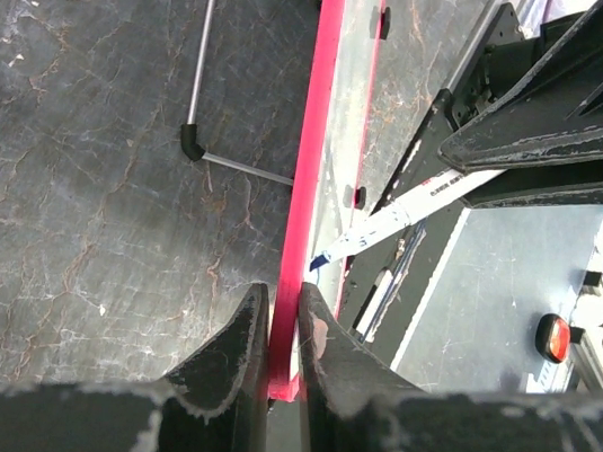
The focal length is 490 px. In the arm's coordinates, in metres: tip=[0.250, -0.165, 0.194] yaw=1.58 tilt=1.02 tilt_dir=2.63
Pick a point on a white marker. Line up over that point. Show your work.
White marker: pixel (452, 184)
Going straight down, the gripper lands at: (92, 254)
Offset right in the picture ~ 0.043 m
Offset up in the picture ~ 0.034 m
Picture right, in the arm's axes = (cos(yaw), sin(yaw)) = (cos(1.58), sin(1.58)) = (-0.009, 1.000)
Picture up, in the arm's axes = (-sin(yaw), cos(yaw)) = (-1.000, -0.009)
Move = offset right * picture right + offset up * picture up = 0.043 * (-0.009, 1.000) + 0.034 * (-1.000, -0.009) = (-0.034, 0.043) m
New position = tip + move = (0.250, -0.165) + (-0.034, 0.043) = (0.216, -0.122) m
Length of the move = sqrt((-0.034)**2 + 0.043**2) = 0.055 m
Already lined up (within 0.02 m)? 0.055 >= 0.02, so no
